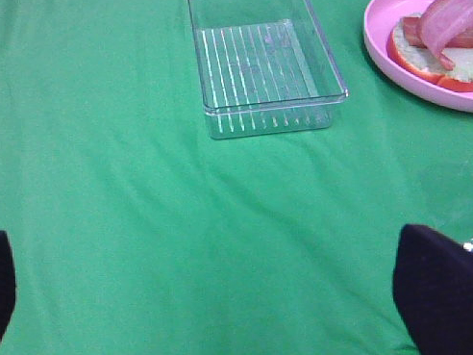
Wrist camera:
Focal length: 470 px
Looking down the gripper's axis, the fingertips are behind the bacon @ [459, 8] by 35.7 cm.
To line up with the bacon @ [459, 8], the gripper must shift right.
